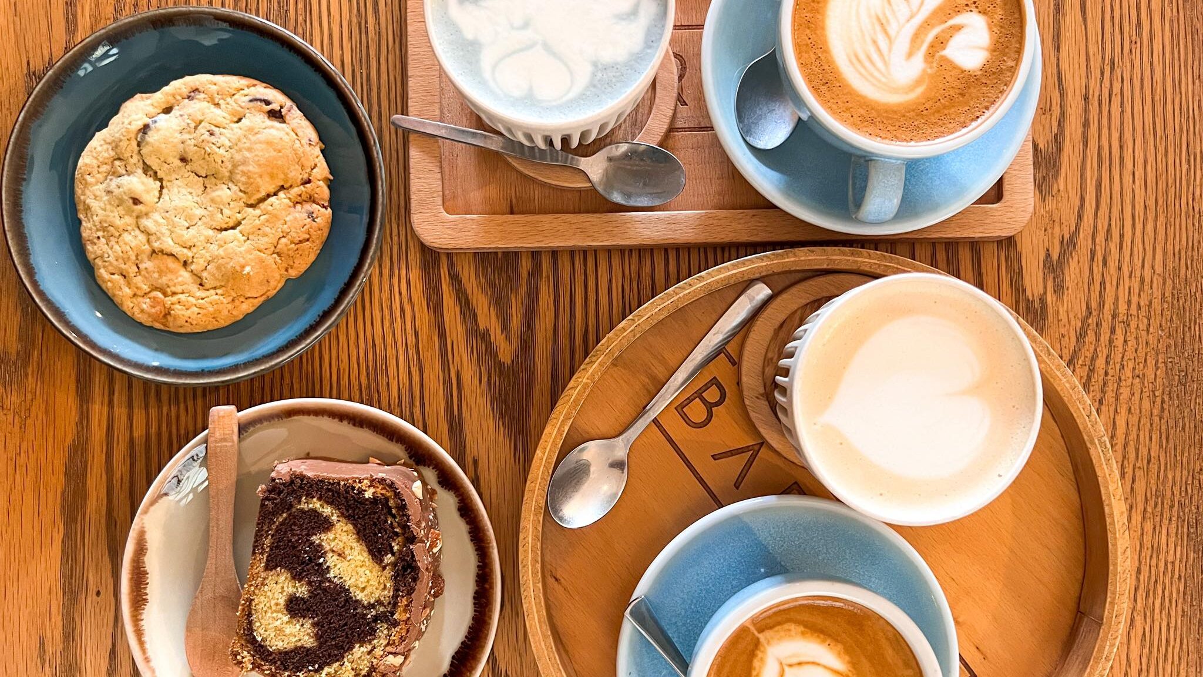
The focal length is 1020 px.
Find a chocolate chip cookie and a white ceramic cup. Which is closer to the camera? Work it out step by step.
Chocolate chip cookie: at (202, 200), depth: about 44.1 cm
White ceramic cup: at (797, 383), depth: about 39.3 cm
Comparison: 39.3 < 44.1
Answer: white ceramic cup
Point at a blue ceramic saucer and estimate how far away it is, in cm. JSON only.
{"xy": [776, 553], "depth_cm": 42.8}
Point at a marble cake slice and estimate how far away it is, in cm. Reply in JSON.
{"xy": [338, 570], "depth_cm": 44.4}
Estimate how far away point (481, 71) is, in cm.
40.3
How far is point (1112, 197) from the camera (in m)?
0.472
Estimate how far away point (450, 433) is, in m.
0.471
